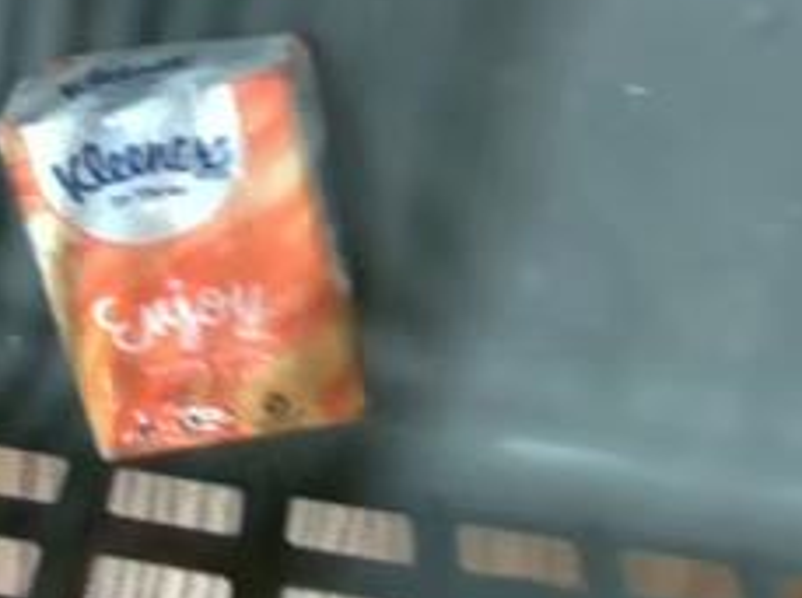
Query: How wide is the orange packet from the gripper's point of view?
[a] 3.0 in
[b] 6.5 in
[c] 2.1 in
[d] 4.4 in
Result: [c]
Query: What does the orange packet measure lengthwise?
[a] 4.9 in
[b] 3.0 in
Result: [b]
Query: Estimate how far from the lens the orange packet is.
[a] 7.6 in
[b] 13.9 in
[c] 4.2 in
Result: [a]
